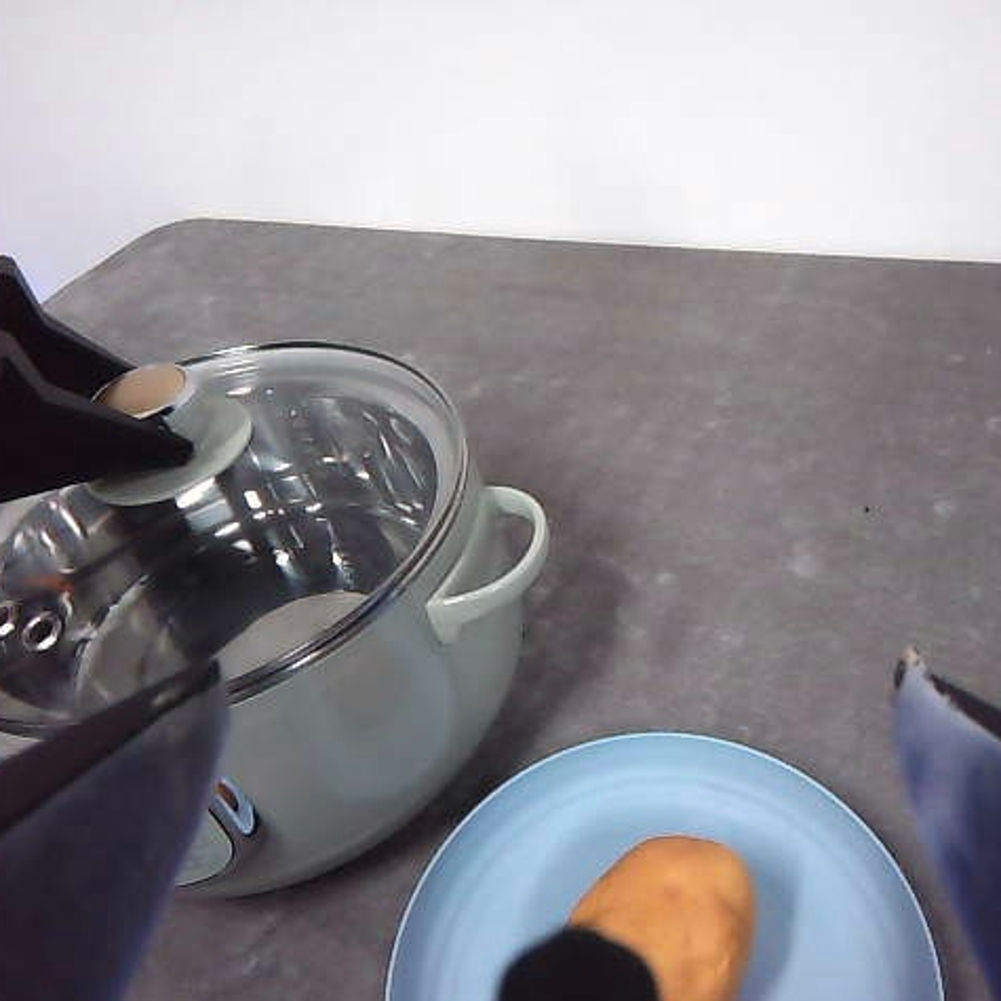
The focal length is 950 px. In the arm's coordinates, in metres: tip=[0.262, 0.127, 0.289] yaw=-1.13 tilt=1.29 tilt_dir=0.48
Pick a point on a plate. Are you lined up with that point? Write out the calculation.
Plate: pixel (844, 936)
Where the gripper would land if it went straight down: below the image
Error right in the image ≈ 0.079 m
Error up in the image ≈ 0.098 m
Image right, in the arm's axes = (cos(yaw), sin(yaw)) = (cos(-1.13), sin(-1.13)) = (0.427, -0.904)
Image up, in the arm's axes = (-sin(yaw), cos(yaw)) = (0.904, 0.427)
Move = error right × image right + error up × image up = 0.079 × (0.427, -0.904) + 0.098 × (0.904, 0.427) = (0.122, -0.030) m
New position = tip + move = (0.262, 0.127) + (0.122, -0.030) = (0.384, 0.097) m
Distance to move = √(0.122² + (-0.030)²) = 0.126 m
Lined up (within 0.02 m)? 0.126 ≥ 0.02, so no
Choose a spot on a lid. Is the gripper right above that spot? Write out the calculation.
Lid: pixel (55, 601)
Where the gripper would land if it went straight down: below the image
Error right in the image ≈ -0.259 m
Error up in the image ≈ 0.235 m
Image right, in the arm's axes = (cos(yaw), sin(yaw)) = (cos(-1.13), sin(-1.13)) = (0.427, -0.904)
Image up, in the arm's axes = (-sin(yaw), cos(yaw)) = (0.904, 0.427)
Move = error right × image right + error up × image up = -0.259 × (0.427, -0.904) + 0.235 × (0.904, 0.427) = (0.102, 0.334) m
New position = tip + move = (0.262, 0.127) + (0.102, 0.334) = (0.364, 0.461) m
Distance to move = √(0.102² + 0.334²) = 0.349 m
Lined up (within 0.02 m)? 0.349 ≥ 0.02, so no
